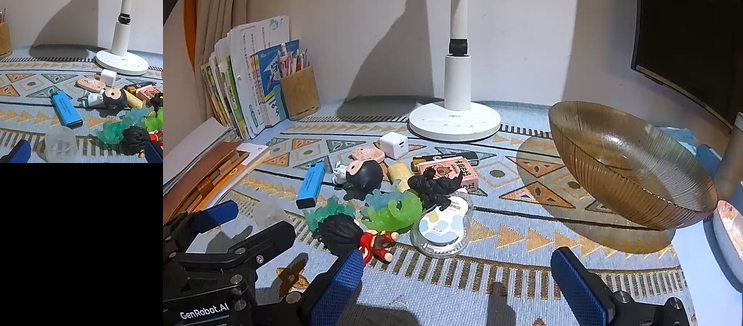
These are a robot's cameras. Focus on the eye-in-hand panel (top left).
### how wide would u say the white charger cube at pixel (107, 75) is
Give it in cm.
roughly 3.1 cm

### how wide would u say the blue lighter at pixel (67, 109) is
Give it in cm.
roughly 2.5 cm

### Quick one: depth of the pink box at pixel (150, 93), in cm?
roughly 23.7 cm

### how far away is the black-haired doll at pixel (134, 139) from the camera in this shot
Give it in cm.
roughly 14.6 cm

